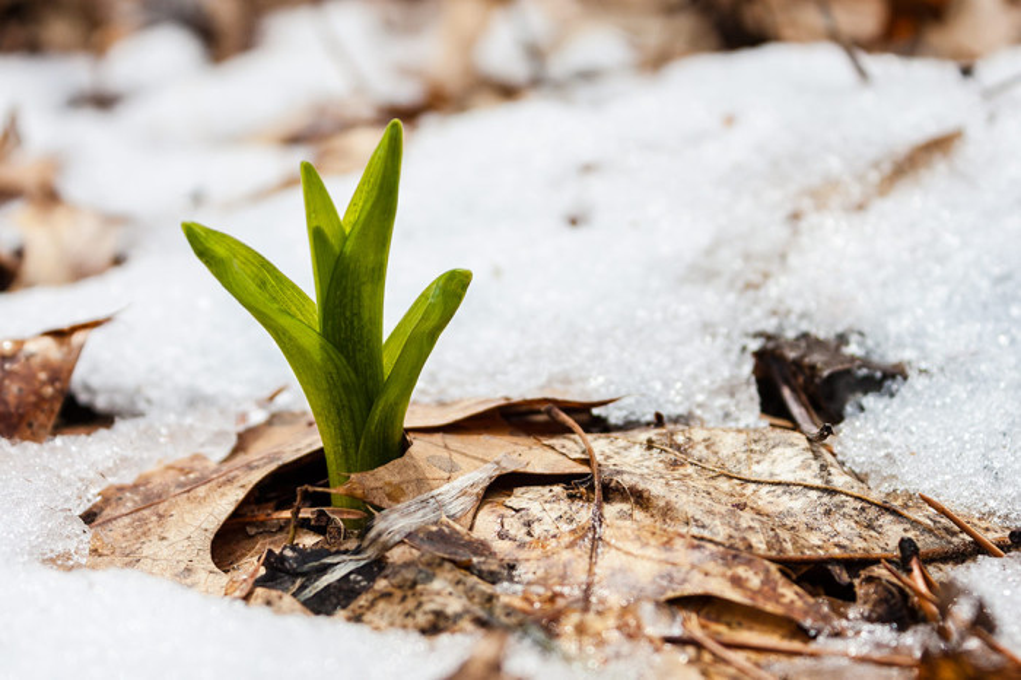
The green leaf blade near column 366, row 264 lies at roughly 17.0 cm from the camera.
Between the thin stick near column 785, row 482 and the dark bark piece, the greater distance from the camera belongs to the dark bark piece.
From the viewpoint of this photo, the green sprout is 17.2 cm away.
The estimated distance from the thin stick near column 785, row 482 to the green sprout near column 343, row 313 is 9.2 cm.
